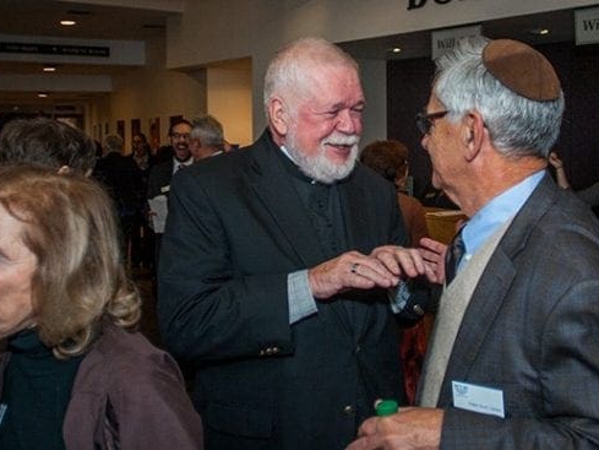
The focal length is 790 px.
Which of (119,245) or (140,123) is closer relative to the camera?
(119,245)

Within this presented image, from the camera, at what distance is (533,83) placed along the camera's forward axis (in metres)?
1.45

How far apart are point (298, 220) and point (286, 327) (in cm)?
30

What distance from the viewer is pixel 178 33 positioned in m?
13.1

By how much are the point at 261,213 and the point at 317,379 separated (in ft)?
1.51

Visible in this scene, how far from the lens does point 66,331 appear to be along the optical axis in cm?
145

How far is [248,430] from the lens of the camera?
2.05 meters

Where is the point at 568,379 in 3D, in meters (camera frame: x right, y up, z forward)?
(0.44, -0.25, 1.28)

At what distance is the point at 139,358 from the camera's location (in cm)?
144

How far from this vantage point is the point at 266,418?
2.03m

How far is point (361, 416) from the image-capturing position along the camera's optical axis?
2097 millimetres

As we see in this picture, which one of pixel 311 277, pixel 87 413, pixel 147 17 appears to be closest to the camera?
pixel 87 413

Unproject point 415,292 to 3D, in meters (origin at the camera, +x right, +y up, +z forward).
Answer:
(0.33, -0.19, 2.24)

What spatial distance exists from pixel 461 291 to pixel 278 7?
9299mm

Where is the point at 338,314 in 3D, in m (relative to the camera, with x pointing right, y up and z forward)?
(0.10, -0.24, 2.08)

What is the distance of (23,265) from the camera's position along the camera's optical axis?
58.0 inches

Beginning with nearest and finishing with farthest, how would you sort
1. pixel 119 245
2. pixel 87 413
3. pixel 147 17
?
1. pixel 87 413
2. pixel 119 245
3. pixel 147 17

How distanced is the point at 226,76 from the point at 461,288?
39.6 feet

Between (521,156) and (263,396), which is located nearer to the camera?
(521,156)

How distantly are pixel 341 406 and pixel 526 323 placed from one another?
833mm

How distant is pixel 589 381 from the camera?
4.13 feet

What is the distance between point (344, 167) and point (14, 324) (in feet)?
3.23
